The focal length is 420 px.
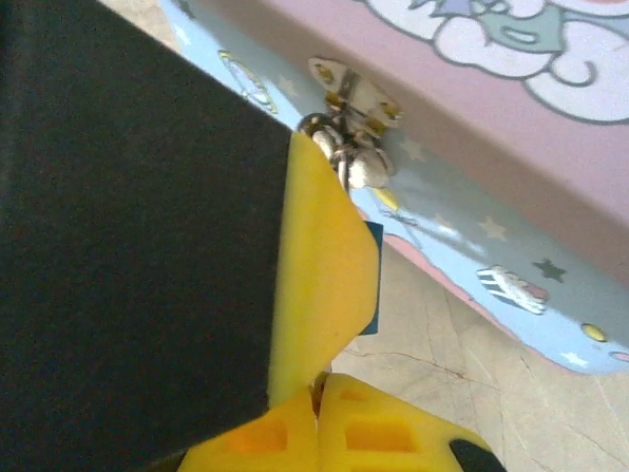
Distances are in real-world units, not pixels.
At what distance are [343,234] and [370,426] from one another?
0.035 m

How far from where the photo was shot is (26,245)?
39 millimetres

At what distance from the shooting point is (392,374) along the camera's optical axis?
0.161 meters

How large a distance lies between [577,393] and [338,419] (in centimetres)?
11.8

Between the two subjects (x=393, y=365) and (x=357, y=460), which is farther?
(x=393, y=365)

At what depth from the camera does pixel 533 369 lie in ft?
0.490

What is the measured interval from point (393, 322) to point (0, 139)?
146 mm

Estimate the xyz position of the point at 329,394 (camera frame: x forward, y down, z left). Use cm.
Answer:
(7.9, 3.0, -0.3)

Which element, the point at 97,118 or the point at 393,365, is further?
the point at 393,365

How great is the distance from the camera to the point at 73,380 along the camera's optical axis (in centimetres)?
4.0

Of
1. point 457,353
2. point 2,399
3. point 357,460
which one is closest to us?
point 2,399

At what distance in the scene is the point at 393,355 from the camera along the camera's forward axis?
16.2cm

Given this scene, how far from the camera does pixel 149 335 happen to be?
4.3cm

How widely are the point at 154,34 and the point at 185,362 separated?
221 millimetres

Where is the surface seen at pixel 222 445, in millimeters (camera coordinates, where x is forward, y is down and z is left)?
(63, 32, 14)

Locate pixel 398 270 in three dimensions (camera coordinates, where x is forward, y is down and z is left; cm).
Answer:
(16.7, 1.4, -3.4)

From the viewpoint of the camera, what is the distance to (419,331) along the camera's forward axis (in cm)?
16.1

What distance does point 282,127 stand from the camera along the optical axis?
53 millimetres

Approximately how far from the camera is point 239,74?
0.126 metres

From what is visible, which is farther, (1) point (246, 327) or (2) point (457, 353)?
(2) point (457, 353)

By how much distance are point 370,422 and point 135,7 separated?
24.3 cm

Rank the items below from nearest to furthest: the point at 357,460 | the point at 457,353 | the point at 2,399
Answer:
the point at 2,399
the point at 357,460
the point at 457,353

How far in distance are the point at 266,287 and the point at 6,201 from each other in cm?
2.7
